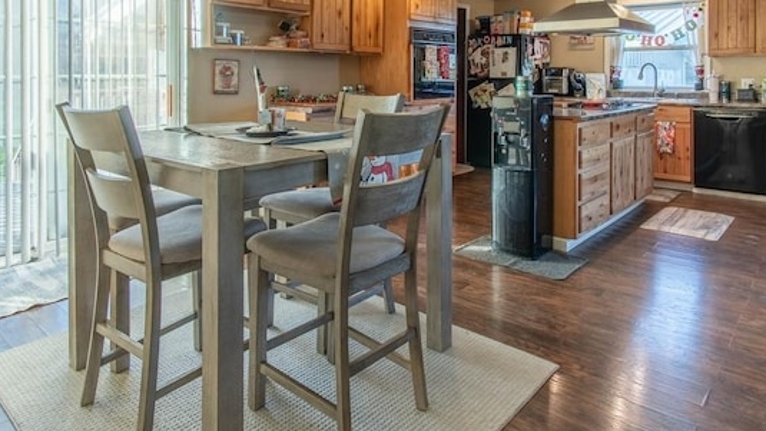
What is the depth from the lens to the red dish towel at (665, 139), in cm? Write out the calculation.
Edge pixels: (665, 121), (665, 154)
Real size across the view ≈ 34.8 cm
Size in pixels = 154 − 121 = 33 px
Focal length ≈ 570 px
Distance = focal length × real size ÷ size in pixels = 570 × 34.8 ÷ 33 = 601.1 cm
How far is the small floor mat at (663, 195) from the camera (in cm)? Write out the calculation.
Edge pixels: (646, 198), (681, 191)
Real size across the view ≈ 36.0 cm
Size in pixels = √((681 − 646)² + (198 − 191)²) = 36 px
Distance = focal length × real size ÷ size in pixels = 570 × 36.0 ÷ 36 = 570.0 cm
